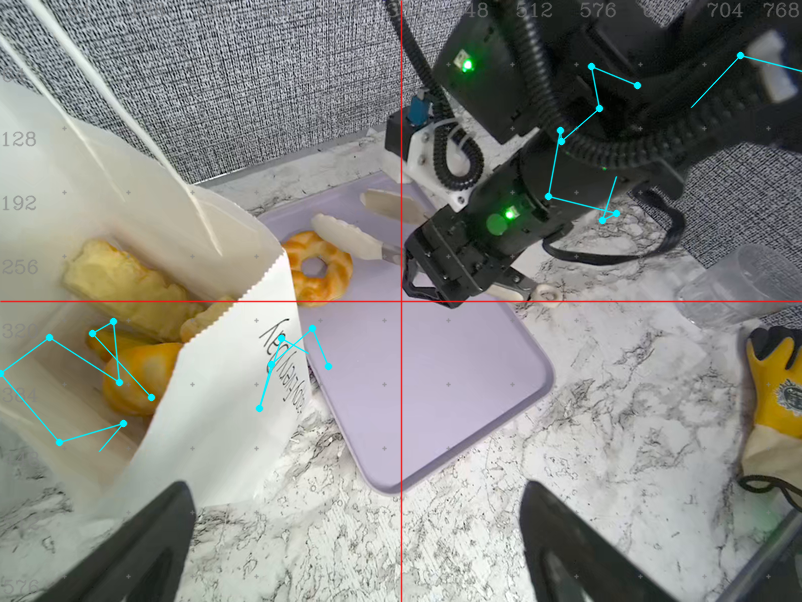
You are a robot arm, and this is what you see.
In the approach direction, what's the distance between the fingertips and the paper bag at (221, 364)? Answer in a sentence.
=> Ignoring sideways offset, the paper bag at (221, 364) is ahead of the fingertips along the tool axis by 0.057 m.
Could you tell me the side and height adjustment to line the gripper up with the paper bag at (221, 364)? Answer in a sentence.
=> Lining up the fingers on the paper bag at (221, 364) means moving them 0.054 m left and 0.003 m up.
